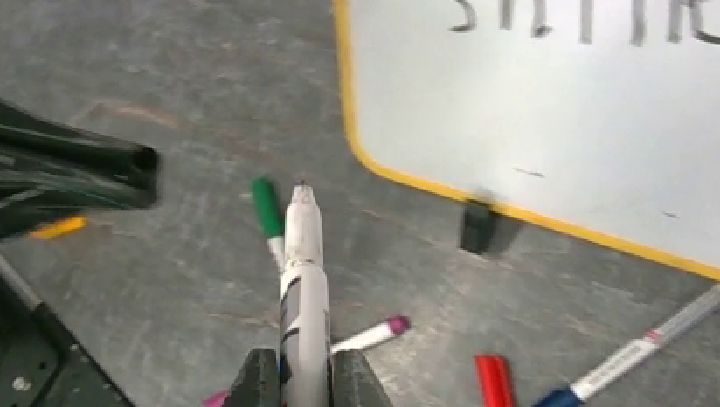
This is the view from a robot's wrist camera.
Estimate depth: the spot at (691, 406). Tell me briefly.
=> Maybe 14.6 inches.
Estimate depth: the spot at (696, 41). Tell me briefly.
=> Maybe 12.0 inches.
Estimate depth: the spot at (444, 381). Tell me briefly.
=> Maybe 16.5 inches.
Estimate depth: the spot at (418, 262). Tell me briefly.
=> Maybe 17.3 inches.
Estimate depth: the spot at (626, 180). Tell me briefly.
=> Maybe 13.9 inches.
